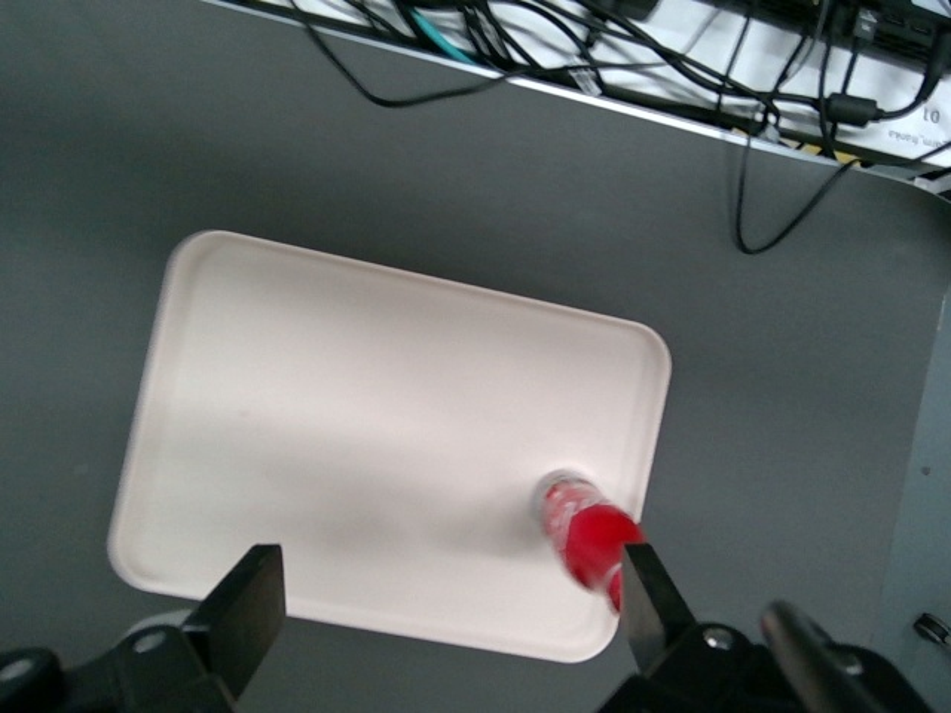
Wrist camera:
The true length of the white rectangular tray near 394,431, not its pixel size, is 38.9 cm.
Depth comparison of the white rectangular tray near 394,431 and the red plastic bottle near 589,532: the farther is the white rectangular tray.
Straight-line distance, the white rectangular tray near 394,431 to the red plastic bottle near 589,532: 17.1 cm.
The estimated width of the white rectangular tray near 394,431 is 27.0 cm.
